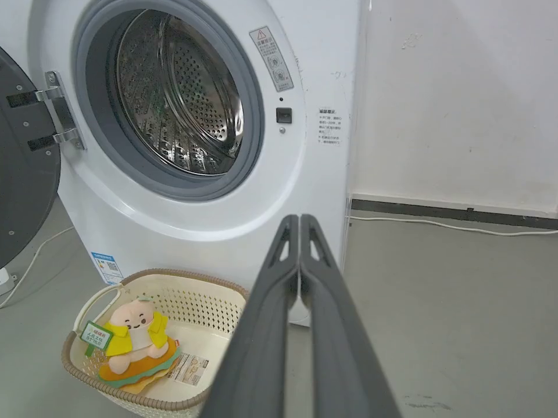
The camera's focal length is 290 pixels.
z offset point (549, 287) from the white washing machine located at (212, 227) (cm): 13
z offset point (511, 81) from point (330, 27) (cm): 38
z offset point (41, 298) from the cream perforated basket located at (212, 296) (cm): 18
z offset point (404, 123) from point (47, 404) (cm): 28
